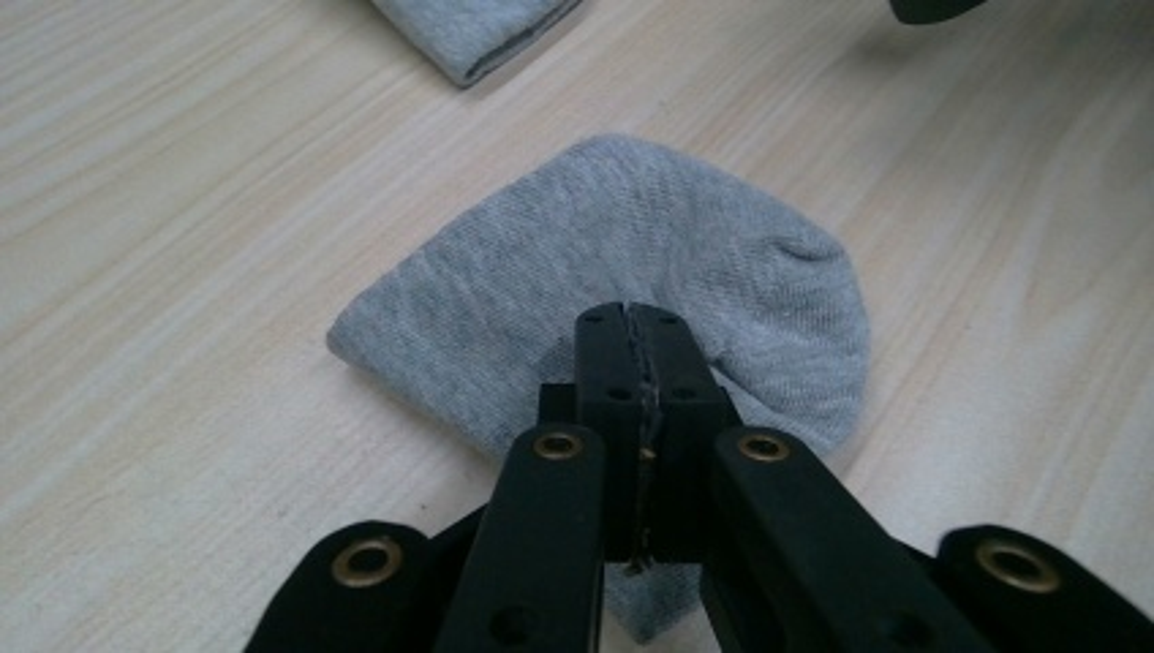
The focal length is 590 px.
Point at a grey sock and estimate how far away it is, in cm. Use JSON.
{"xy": [627, 224], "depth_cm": 10.6}
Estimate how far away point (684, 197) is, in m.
0.106
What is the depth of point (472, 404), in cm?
9.4
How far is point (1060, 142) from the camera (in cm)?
14.9
